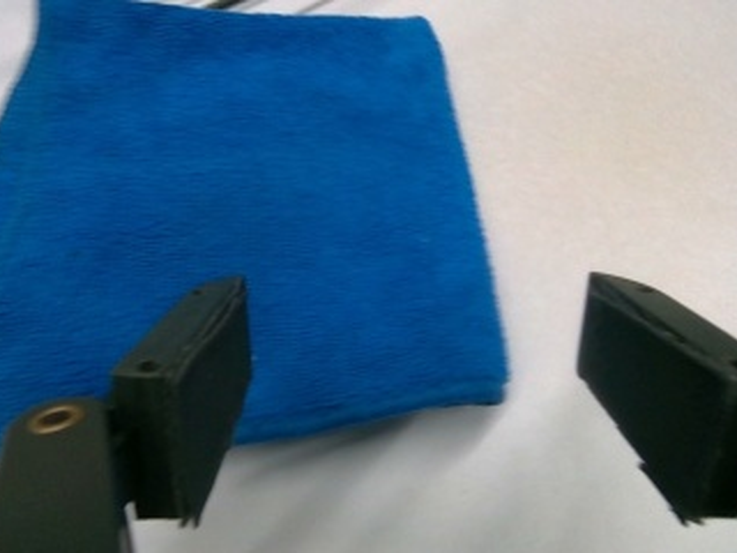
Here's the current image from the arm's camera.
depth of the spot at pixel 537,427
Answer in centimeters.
About 14.1 cm.
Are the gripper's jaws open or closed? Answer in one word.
Open
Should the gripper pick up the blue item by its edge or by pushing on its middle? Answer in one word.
Edge
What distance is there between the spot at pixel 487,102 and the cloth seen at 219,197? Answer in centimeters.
About 11.6 cm.
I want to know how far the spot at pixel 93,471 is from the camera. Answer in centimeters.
About 5.4 cm.
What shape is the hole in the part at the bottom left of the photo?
The hole is round.
